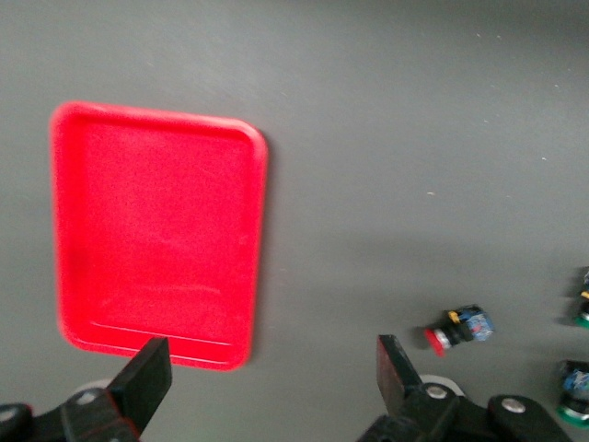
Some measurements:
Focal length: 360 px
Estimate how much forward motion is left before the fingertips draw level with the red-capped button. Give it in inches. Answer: 11
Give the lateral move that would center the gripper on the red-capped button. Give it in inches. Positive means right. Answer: 9
